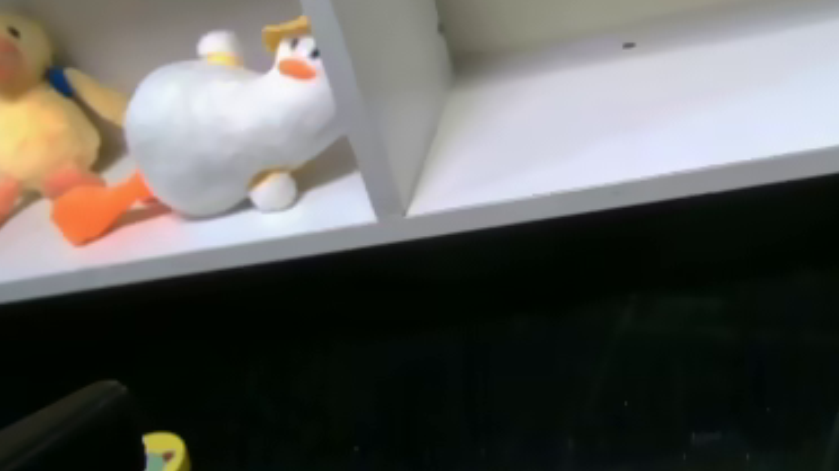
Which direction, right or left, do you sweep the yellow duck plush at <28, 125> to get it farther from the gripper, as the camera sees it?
left

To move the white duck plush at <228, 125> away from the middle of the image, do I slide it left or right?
left

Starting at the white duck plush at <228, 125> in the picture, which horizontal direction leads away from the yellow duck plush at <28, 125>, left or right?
right

